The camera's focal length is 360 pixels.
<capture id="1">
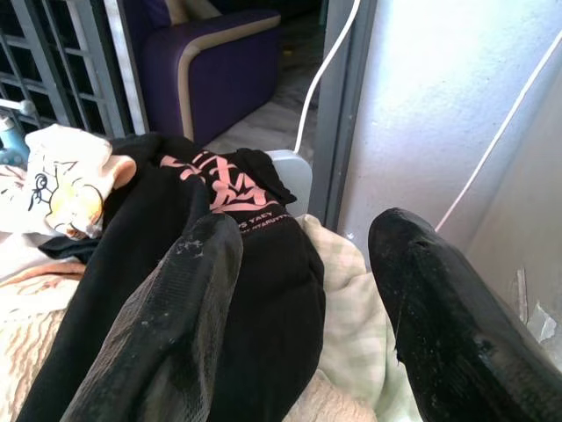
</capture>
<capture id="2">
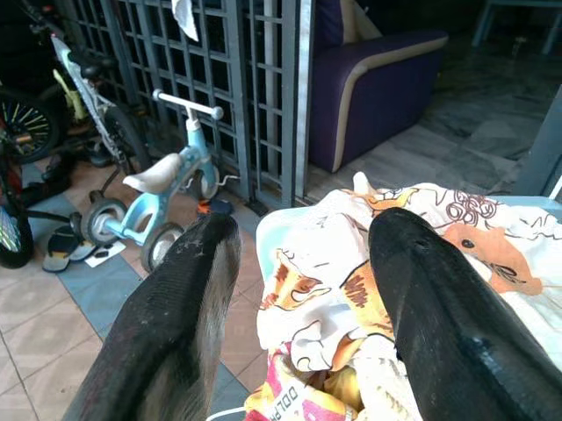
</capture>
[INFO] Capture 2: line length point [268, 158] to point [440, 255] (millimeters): 1286
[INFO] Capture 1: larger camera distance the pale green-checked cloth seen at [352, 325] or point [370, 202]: point [370, 202]
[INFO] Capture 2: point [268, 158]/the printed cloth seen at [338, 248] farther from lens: point [268, 158]
